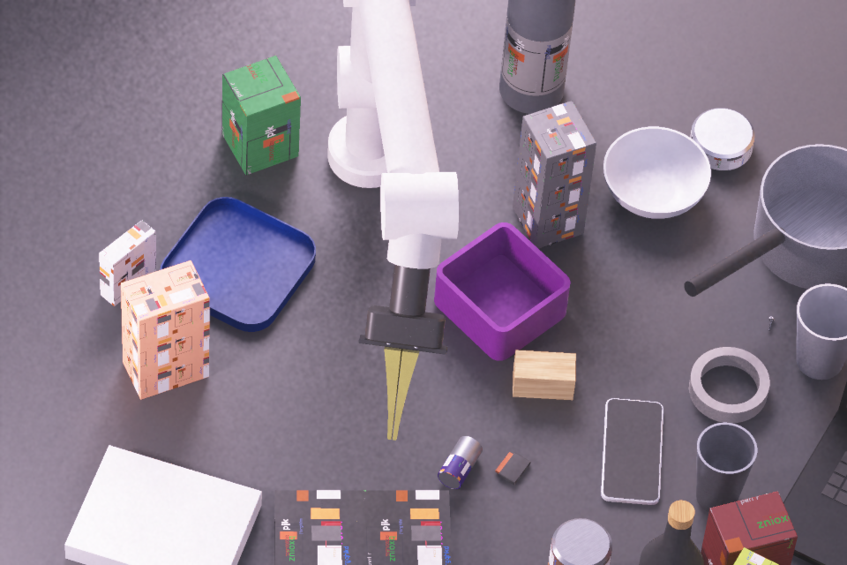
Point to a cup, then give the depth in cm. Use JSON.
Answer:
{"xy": [723, 463], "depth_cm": 485.6}

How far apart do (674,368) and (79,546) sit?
0.809 metres

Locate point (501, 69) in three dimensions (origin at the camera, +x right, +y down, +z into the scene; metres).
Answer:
(0.105, -0.286, 5.192)

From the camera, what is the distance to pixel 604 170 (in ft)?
16.722

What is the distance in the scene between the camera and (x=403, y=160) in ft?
15.352

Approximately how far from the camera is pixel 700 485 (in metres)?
4.822

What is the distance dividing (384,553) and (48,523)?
42.0 cm

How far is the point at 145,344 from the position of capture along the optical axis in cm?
481.4

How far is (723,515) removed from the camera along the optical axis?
4667 millimetres

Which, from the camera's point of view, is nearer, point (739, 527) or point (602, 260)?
point (739, 527)

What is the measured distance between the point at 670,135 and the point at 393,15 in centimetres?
53.5

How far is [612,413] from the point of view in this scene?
16.157 feet

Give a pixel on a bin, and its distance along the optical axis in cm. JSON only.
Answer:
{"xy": [501, 291], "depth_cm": 503.2}

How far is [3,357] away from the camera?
194.39 inches

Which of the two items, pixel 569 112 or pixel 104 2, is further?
pixel 104 2

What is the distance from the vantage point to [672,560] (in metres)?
4.549

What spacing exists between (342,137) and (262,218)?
15.7 centimetres

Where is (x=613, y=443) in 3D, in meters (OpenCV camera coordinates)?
(0.241, 0.204, 4.899)
